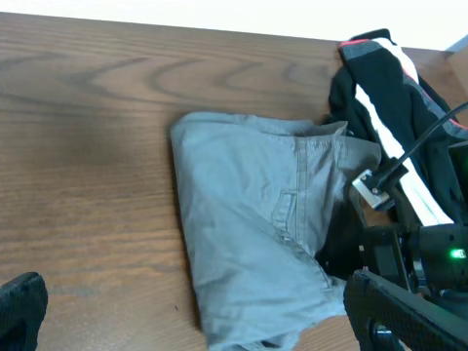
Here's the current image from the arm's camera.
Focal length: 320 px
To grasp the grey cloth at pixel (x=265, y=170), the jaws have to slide right.
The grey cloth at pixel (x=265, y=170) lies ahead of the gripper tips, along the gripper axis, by 27.7 centimeters.
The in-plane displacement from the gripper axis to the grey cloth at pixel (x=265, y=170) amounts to 8.2 centimeters to the right and 9.0 centimeters down.
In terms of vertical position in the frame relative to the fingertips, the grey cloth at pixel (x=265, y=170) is further up.
